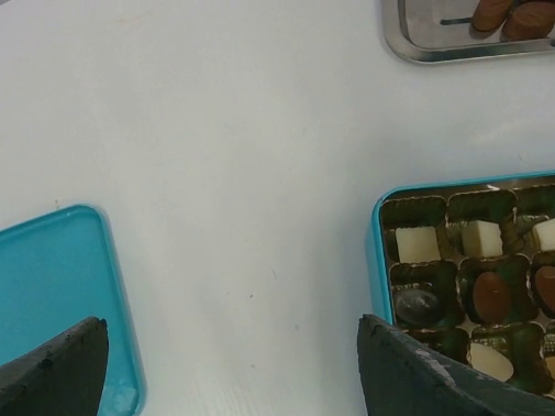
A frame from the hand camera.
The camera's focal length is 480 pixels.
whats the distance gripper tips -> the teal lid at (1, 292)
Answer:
About 31.9 centimetres.
